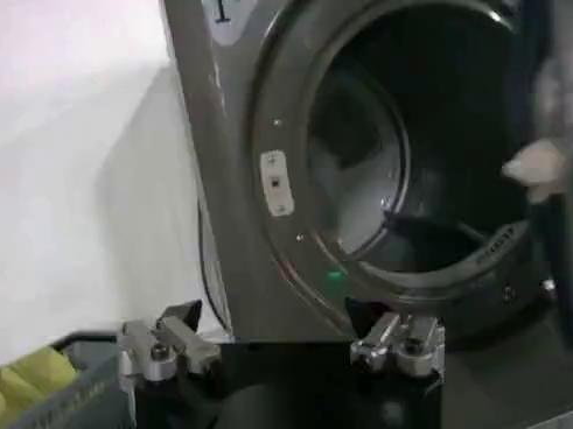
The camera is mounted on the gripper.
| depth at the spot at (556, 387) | 24.9 in |
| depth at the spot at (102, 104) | 45.0 in |
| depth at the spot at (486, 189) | 23.9 in |
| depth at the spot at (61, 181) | 45.1 in |
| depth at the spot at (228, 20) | 17.7 in |
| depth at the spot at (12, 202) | 43.9 in |
